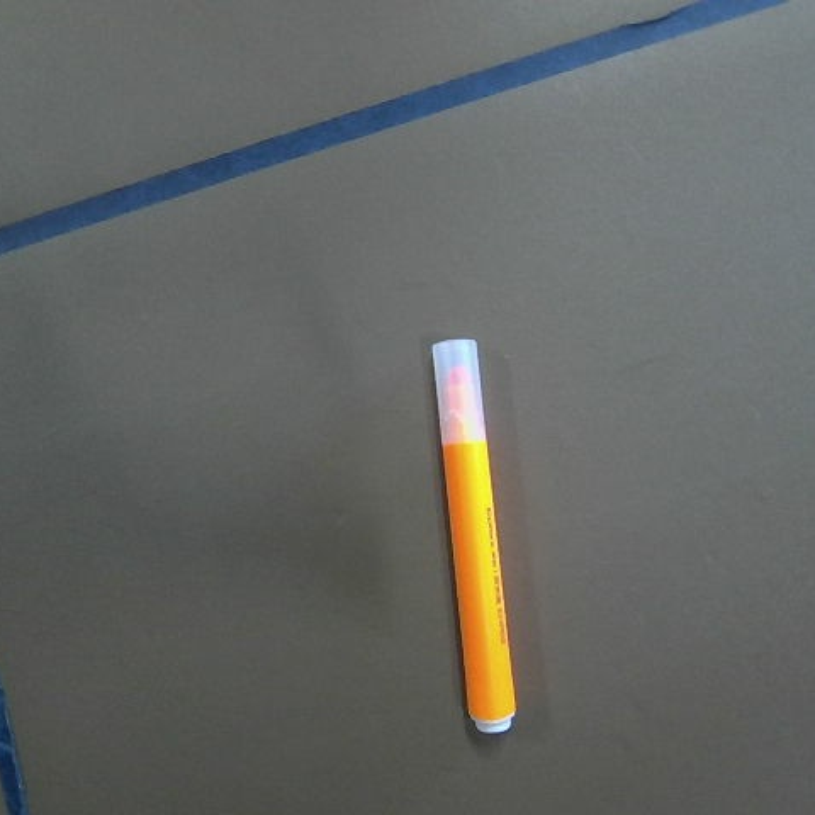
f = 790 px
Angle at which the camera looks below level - 83°
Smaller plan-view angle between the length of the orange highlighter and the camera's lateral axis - 84°
